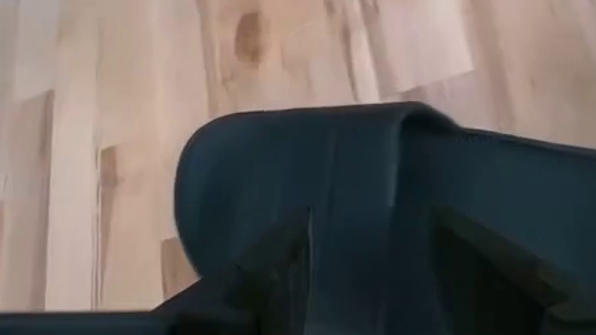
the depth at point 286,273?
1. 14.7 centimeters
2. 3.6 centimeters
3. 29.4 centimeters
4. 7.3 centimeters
4.
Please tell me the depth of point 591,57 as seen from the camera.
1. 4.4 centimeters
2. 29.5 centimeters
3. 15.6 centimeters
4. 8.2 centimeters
3.
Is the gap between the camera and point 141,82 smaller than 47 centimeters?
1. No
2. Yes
2.
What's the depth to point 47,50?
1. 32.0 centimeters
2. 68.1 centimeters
1.
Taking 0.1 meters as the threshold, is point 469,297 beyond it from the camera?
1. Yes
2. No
2.
